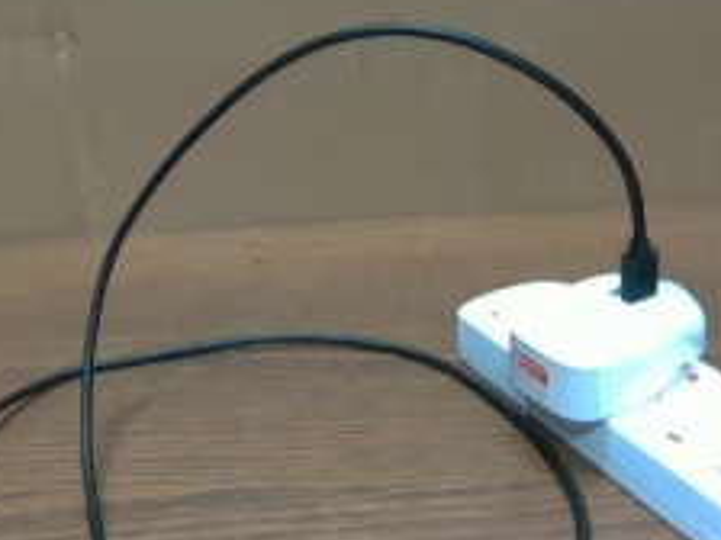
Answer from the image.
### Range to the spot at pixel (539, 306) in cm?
roughly 41.7 cm

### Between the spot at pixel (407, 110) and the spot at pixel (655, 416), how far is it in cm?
roughly 27.4 cm

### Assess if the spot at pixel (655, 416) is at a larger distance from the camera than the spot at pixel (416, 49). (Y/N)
N

